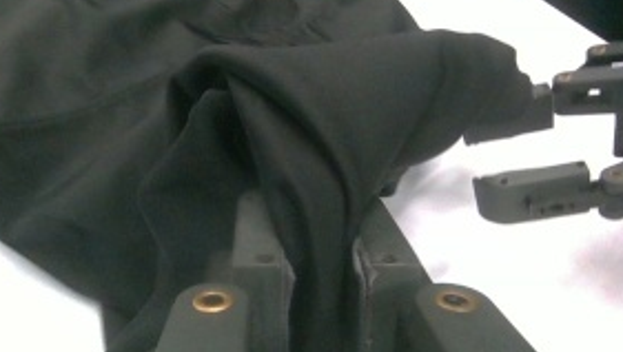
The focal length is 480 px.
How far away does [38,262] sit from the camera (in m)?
0.162

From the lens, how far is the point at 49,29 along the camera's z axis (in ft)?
0.741

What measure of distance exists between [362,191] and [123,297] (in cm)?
10.8

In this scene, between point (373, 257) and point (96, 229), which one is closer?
point (373, 257)

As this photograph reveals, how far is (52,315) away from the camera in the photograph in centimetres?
15.6

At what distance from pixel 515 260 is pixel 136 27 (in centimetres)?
22.7

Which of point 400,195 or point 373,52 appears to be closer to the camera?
point 373,52

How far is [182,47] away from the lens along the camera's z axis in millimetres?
257

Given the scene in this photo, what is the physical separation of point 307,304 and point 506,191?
13.2cm

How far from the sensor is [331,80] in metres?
0.105

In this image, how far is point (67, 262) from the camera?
16.3 centimetres

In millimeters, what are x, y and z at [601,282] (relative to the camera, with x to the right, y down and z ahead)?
(147, 55, 259)

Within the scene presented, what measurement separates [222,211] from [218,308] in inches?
2.16

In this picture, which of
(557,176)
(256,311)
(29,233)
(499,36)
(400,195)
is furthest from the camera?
(499,36)

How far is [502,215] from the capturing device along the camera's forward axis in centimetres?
19.9

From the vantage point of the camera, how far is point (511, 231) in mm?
261

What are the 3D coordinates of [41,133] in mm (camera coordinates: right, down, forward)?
(-109, -17, 185)

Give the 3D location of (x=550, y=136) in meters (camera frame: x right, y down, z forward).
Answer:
(0.155, -0.026, 0.334)

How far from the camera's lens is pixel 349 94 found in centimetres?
10.5

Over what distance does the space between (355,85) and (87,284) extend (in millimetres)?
120

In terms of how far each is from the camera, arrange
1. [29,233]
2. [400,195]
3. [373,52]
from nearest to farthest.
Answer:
[373,52] → [29,233] → [400,195]

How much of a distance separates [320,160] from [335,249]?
1.8cm

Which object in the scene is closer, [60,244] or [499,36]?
[60,244]
